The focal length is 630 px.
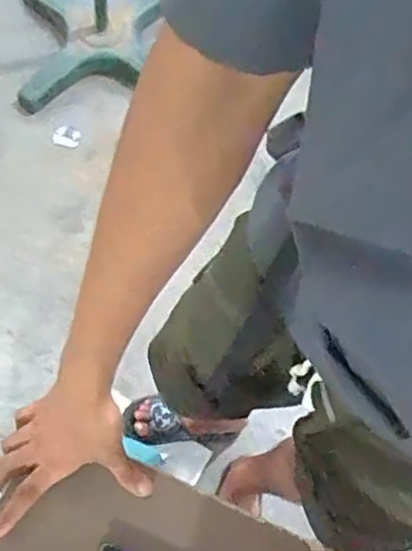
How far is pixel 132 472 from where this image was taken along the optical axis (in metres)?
0.588

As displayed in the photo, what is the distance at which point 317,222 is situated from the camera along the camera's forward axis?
1.206ft

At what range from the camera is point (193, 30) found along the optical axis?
1.133 ft

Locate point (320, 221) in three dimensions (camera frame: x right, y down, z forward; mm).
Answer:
(62, -28, 364)

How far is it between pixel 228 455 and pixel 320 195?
1.219m

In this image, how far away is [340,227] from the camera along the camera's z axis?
350 mm

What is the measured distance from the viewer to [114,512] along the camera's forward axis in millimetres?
598

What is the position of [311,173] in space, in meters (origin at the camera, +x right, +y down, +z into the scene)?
(0.054, -0.051, 0.352)

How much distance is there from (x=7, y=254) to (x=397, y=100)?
4.733ft

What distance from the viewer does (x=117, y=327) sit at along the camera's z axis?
524 mm

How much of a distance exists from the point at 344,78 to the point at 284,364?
1.321ft

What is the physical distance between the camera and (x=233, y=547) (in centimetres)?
59.0

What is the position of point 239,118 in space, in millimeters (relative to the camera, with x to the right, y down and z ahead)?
(19, -97, 423)

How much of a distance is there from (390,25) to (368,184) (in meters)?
0.068

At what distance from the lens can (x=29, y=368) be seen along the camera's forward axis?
1569mm

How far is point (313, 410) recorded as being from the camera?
0.625 meters
